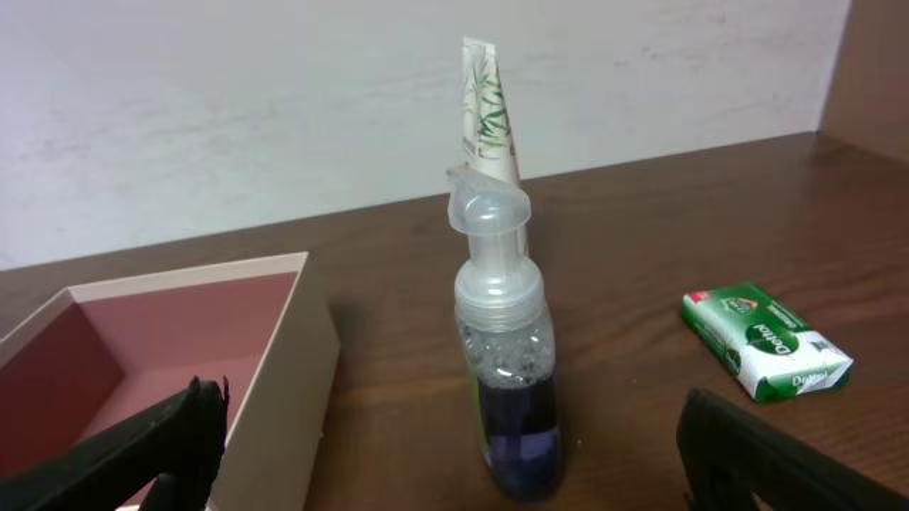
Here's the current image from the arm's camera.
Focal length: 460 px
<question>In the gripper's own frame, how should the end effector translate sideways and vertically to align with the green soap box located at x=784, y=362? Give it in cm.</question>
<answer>right by 19.8 centimeters, down by 10.1 centimeters</answer>
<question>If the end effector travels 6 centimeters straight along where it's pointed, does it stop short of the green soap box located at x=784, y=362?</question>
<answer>yes</answer>
